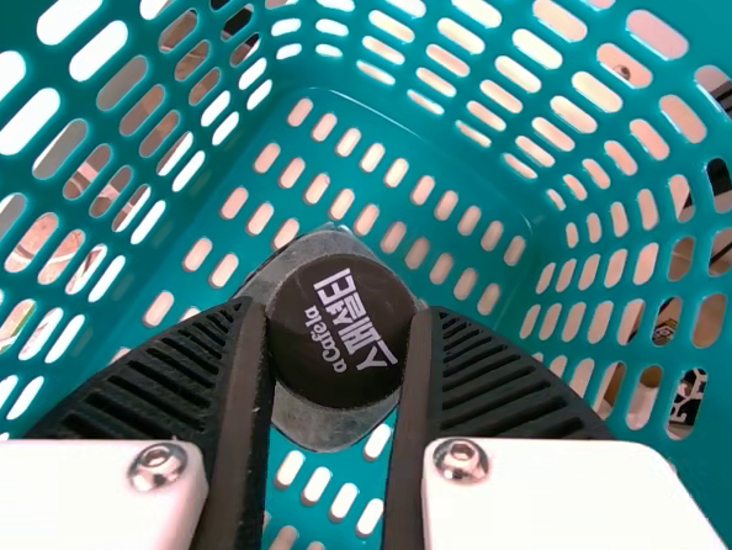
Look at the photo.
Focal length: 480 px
(1) Is distance camera to the basket at pixel (x=387, y=120) smaller than 0.8 m? (yes/no)
Solution: yes
(2) Tell which is farther away: point (x=478, y=185) or the black-capped bottle at pixel (x=341, y=329).
Solution: point (x=478, y=185)
(3) Distance of the basket at pixel (x=387, y=120) relative to the black-capped bottle at pixel (x=341, y=329)? A rough figure will do.
Solution: 0.22 m
(4) which one is more distant point (x=605, y=206) or point (x=9, y=107)
Solution: point (x=605, y=206)
(5) I'm trying to tell which is farther from the camera, point (x=364, y=204) or point (x=529, y=377).
Solution: point (x=364, y=204)
(6) What's the distance from my viewpoint to point (x=498, y=94)? A rough figure will do.
Solution: 0.25 m
